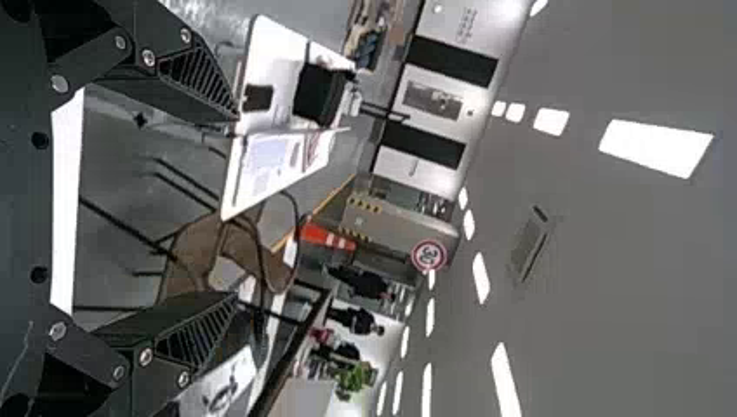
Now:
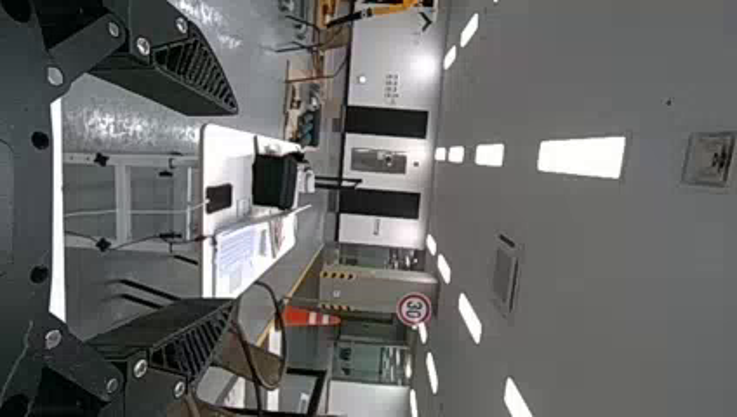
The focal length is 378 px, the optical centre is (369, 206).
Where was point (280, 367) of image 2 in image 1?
[289, 277]
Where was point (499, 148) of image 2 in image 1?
[563, 116]
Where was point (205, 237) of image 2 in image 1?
[237, 135]
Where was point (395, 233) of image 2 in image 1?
[430, 178]
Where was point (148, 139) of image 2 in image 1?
[203, 23]
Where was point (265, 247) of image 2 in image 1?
[296, 160]
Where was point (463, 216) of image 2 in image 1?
[503, 178]
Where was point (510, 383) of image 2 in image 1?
[501, 348]
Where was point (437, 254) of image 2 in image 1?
[466, 209]
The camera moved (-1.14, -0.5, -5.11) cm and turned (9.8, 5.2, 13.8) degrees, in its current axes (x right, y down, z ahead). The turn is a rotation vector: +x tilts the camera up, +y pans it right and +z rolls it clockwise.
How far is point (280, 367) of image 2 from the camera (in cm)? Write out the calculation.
Match in image 1: (289, 277)
Lens distortion: small
Without the rotation = (289, 277) rotated by (-9.8, -5.2, -13.8) degrees = (276, 372)
Parallax in y = 372 - 367 = 5 px, too small to triangulate
Depth by eye ~ 213.4 cm
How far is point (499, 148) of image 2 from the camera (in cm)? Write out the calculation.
Match in image 1: (563, 116)
Lens distortion: small
Without the rotation = (563, 116) rotated by (-9.8, -5.2, -13.8) degrees = (499, 148)
Parallax in x = 499 - 499 = 0 px, too small to triangulate
Depth by eye ~ 456.5 cm
